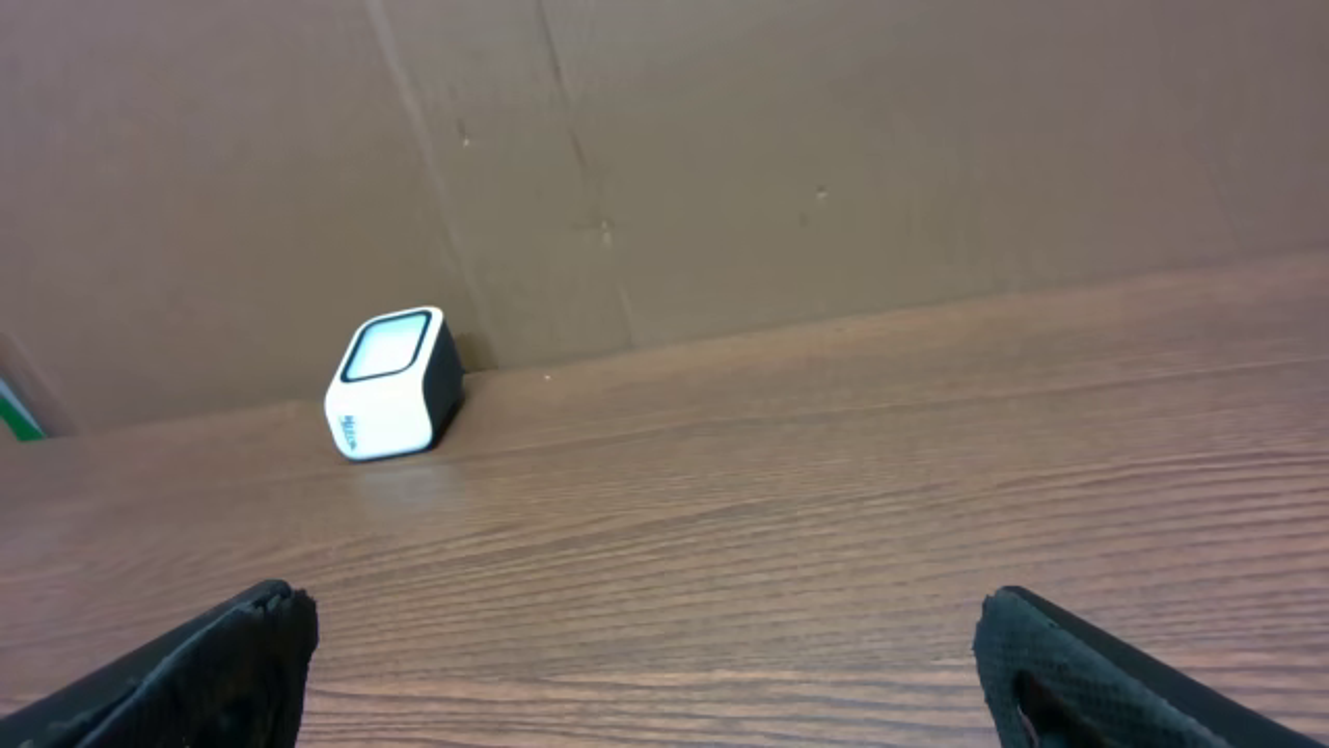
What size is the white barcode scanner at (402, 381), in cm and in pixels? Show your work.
True size ≈ 11.6 cm
Edge pixels: (327, 397), (461, 370)
Apparent size = √((461 - 327)² + (397 - 370)²) = 137 px
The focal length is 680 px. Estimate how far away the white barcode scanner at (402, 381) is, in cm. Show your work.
Distance from the camera = focal length · true size / apparent size = 680 · 11.6 / 137 = 57.6 cm
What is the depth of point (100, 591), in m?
0.487
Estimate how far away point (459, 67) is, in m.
0.566
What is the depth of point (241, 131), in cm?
62.7
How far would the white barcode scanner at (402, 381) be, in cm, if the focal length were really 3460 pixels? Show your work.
Distance from the camera = focal length · true size / apparent size = 3460 · 11.6 / 137 = 293.0 cm
